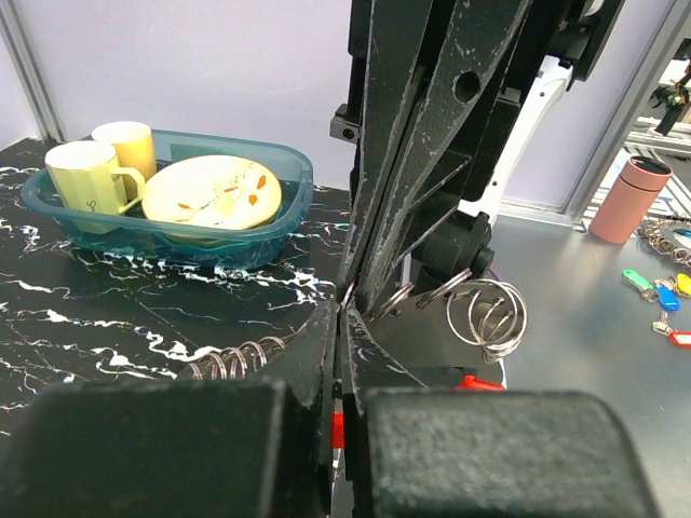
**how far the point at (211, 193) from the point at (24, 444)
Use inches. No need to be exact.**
26

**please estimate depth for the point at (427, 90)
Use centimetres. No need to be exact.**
14

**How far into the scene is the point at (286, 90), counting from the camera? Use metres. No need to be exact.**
0.72

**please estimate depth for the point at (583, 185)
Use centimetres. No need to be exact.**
73

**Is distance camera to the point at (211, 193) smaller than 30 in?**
yep

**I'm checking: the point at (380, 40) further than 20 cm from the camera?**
nope

